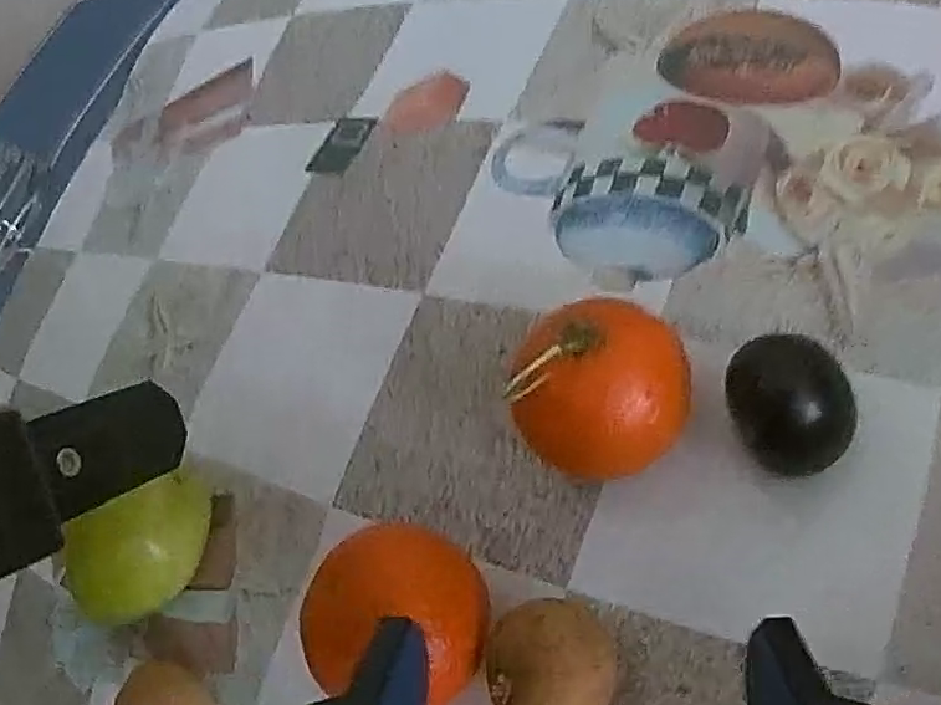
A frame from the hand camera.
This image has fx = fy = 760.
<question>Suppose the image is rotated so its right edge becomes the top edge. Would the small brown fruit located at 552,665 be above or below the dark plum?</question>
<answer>below</answer>
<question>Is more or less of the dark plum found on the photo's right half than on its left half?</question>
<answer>more</answer>
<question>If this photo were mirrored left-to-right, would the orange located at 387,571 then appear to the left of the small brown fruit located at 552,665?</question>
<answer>no</answer>
